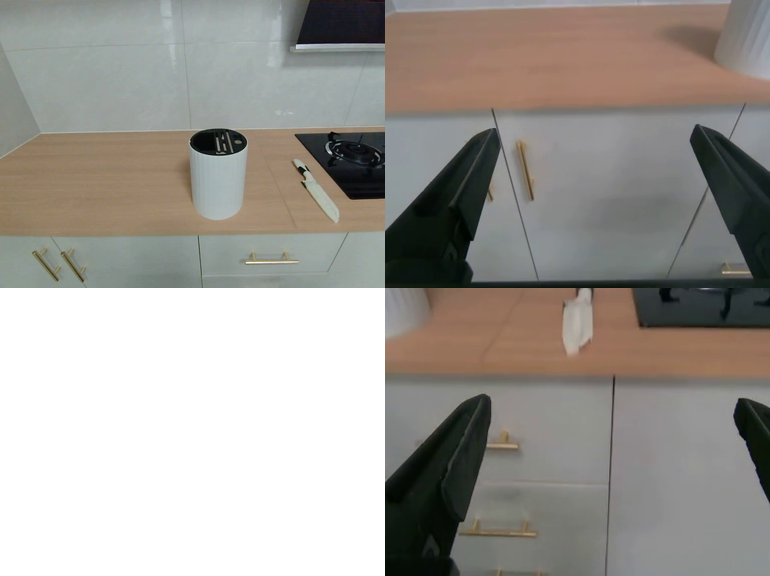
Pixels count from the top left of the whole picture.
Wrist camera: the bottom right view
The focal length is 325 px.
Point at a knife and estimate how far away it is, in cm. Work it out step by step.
Pixel: (577, 317)
Opposite edges: (562, 314), (592, 315)
Span in pixels = √((592 − 562)² + (315 − 314)²) = 30 px
Real span ≈ 4.1 cm
Depth = focal length × real span ÷ span in pixels = 325 × 4.1 ÷ 30 = 44.4 cm
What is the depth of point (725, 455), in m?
0.446
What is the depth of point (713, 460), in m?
0.454
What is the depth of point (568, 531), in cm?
58.9
